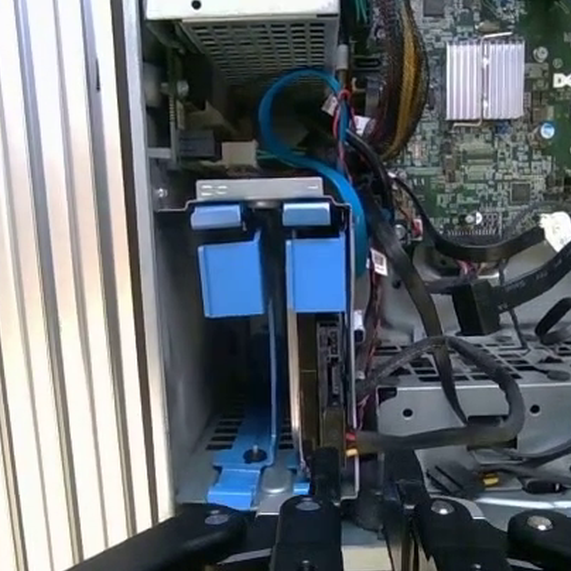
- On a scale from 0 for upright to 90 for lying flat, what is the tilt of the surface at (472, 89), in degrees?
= 87
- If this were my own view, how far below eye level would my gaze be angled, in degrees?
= 81
